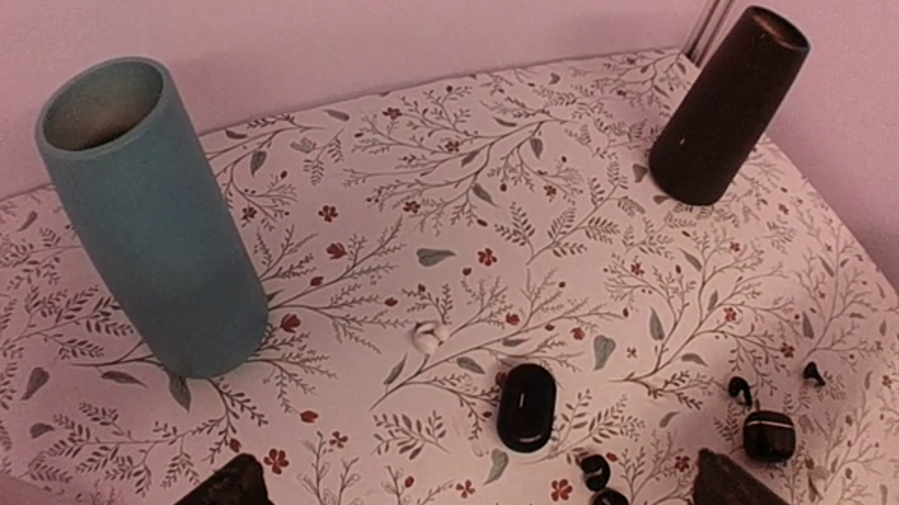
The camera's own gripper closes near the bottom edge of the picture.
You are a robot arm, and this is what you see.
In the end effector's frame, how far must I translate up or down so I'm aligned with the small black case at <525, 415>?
Down by 17.4 centimeters
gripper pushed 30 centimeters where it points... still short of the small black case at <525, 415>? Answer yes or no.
No
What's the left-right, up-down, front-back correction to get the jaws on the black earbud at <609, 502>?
Right by 9.2 centimeters, then down by 22.9 centimeters, then forward by 14.6 centimeters
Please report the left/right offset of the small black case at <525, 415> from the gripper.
Right by 3.1 centimeters
